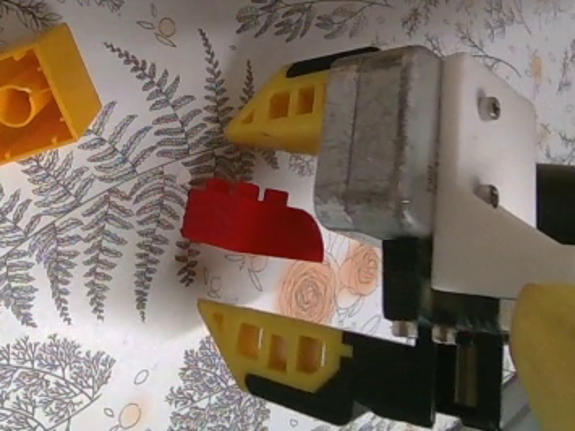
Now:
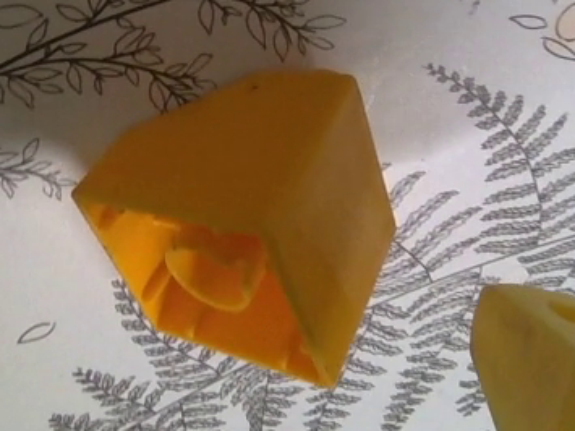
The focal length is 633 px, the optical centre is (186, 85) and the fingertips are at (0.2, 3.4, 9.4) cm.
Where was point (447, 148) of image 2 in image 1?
[124, 89]
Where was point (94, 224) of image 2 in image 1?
out of view
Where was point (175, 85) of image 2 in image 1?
out of view
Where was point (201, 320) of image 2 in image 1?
[12, 146]
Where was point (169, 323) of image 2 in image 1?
out of view
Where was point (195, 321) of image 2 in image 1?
[9, 148]
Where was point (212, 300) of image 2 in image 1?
[16, 123]
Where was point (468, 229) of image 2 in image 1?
[149, 140]
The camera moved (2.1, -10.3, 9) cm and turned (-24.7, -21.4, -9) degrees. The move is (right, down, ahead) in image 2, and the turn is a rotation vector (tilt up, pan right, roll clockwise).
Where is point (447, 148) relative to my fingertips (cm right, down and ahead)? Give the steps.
Match in image 1: (124, 89)
Lens distortion: small
Corrected for the turn = (124, 89) rotated by (24.7, 21.4, 9) degrees = (399, -200)
Shift in y = -200 - 148 = -348 px
Pixels from centre = -200 - 85 = -285 px
Depth = (focal length × move down - pixels from centre × move ahead) / shift = (633 × (-10.3) - (-285) × 9) / (-348) = (-6519.9 - (-2565)) / (-348) = -3954.9 / (-348) = 11.4 cm
Right of the camera = (x - centre x) × depth / focal length = (447 - 186) × 11.4 / 633 = 4.7 cm
Down from the camera = (y - centre y) × depth / focal length = (148 - 85) × 11.4 / 633 = 1.1 cm
From the fingertips = (right, down, depth) - fingertips = (4.7, 1.1, 11.4) - (0.2, 3.4, 9.4) = (4.5, -2.3, 2.0) cm
Between the fingers? no
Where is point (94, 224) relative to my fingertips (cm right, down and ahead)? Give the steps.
Match in image 1: out of view, so can't triangulate
Depth ≈ 8.9 cm
Right of the camera = (x - centre x) × depth / focal length = (94 - 186) × 8.9 / 633 = -1.3 cm
Down from the camera = (y - centre y) × depth / focal length = (224 - 85) × 8.9 / 633 = 2.0 cm
From the fingertips = (right, down, depth) - fingertips = (-1.3, 2.0, 8.9) - (0.2, 3.4, 9.4) = (-1.5, -1.4, -0.5) cm
Between the fingers? maybe
